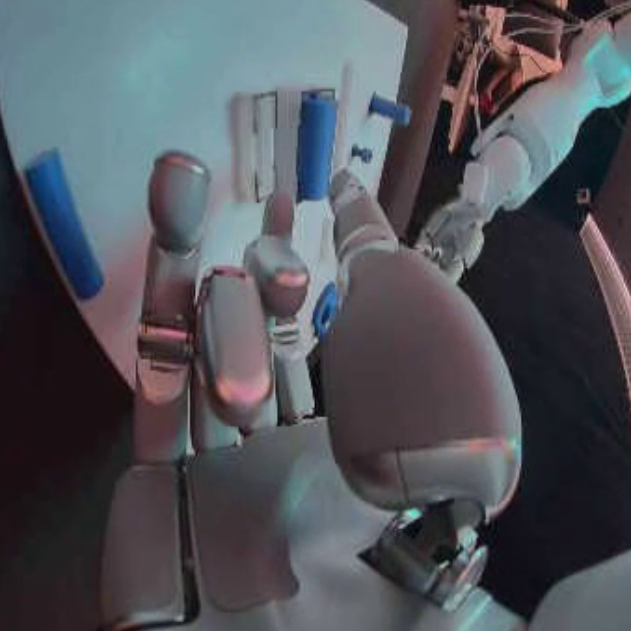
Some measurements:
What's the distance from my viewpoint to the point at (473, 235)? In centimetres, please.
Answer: 32.4
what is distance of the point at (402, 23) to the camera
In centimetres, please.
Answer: 21.2
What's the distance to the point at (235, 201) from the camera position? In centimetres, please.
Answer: 14.7
